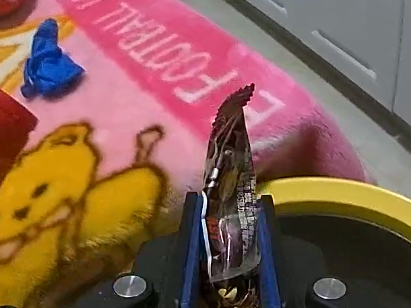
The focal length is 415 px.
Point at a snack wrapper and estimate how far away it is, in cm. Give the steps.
Position in the image: (229, 203)
Endpoints: (202, 225), (256, 227)
Apparent size = √((256 - 202)² + (227 - 225)²) = 54 px
Actual size ≈ 1.4 cm
Depth = focal length · actual size / apparent size = 415 · 1.4 / 54 = 10.8 cm
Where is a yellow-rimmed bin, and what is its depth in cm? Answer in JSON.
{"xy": [394, 203], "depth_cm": 27.8}
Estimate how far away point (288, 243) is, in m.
0.099
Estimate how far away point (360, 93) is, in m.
1.107
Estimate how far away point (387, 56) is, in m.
0.863
